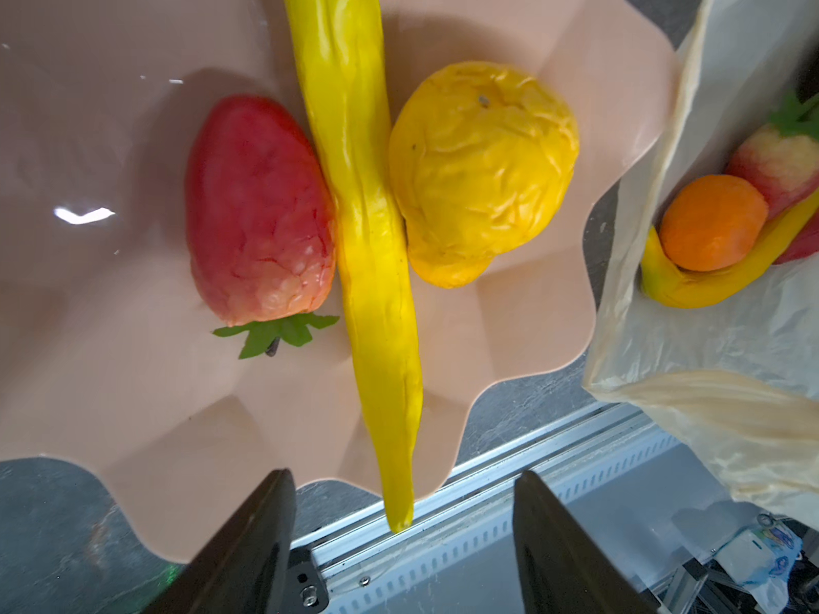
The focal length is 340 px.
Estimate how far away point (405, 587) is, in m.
0.318
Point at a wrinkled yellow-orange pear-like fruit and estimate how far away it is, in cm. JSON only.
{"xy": [482, 170], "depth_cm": 9.9}
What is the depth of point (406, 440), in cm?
14.8
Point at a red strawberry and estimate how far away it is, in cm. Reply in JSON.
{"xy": [259, 213], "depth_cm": 11.4}
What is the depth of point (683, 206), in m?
0.226
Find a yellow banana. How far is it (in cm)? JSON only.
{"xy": [360, 213], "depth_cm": 13.2}
